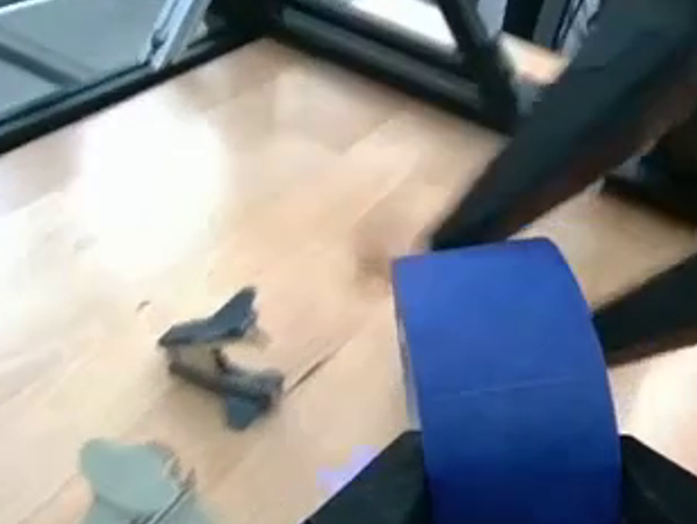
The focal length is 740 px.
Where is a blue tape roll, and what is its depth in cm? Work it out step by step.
Location: (513, 412)
Endpoints: (422, 446), (614, 419)
Size in pixels = √((614 − 422)² + (446 − 419)²) = 194 px
Real size ≈ 2.4 cm
Distance from the camera = focal length × real size / size in pixels = 740 × 2.4 / 194 = 9.2 cm
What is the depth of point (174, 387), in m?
0.323
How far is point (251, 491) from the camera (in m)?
0.295
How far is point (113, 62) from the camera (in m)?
0.508
